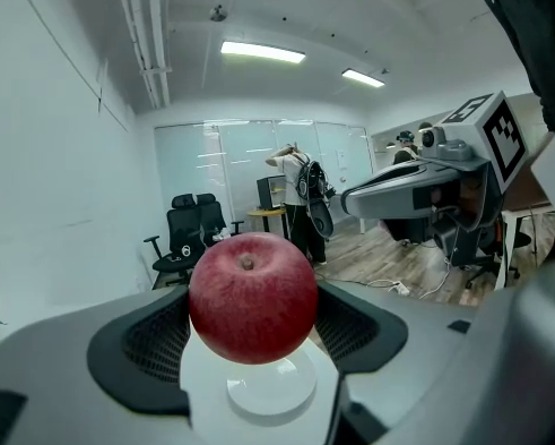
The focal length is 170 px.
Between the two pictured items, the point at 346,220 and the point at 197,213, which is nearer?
the point at 197,213

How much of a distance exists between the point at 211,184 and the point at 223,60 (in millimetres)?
2109

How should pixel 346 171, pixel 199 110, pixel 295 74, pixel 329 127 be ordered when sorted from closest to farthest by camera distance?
pixel 199 110 < pixel 295 74 < pixel 329 127 < pixel 346 171

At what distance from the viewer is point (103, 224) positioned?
2.956 feet

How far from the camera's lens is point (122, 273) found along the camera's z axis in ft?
3.57

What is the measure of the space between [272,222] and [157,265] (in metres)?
1.99

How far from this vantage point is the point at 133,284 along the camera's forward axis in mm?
1263

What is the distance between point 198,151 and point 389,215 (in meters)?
2.81

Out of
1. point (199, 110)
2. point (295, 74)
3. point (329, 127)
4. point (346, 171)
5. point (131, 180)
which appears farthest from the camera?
point (346, 171)

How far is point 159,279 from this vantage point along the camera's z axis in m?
2.06

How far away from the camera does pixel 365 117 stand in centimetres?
423.0

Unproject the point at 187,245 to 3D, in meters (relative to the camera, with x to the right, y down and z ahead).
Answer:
(-1.106, 0.300, 1.921)

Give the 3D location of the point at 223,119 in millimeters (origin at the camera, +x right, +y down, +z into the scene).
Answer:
(-869, -1724, 2442)

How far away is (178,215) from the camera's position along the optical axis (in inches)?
77.64

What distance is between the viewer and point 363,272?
1.84 m

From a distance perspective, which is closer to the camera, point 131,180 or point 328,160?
point 131,180

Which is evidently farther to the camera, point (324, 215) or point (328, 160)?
point (328, 160)

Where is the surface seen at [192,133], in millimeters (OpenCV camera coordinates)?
(-1316, -1417, 2257)

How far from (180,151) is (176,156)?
4.17 inches

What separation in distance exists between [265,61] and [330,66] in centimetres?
138.9

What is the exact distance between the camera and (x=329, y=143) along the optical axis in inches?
141.50

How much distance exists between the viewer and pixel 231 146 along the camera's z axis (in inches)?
102.00

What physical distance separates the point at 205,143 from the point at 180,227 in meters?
1.41
